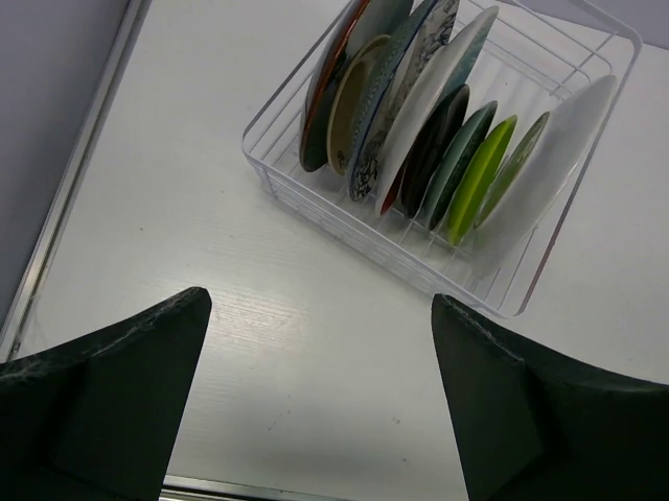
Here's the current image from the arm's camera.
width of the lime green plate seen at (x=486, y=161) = 2.5 centimetres
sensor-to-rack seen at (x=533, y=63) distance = 58.9 centimetres
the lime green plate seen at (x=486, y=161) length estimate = 13.5 centimetres
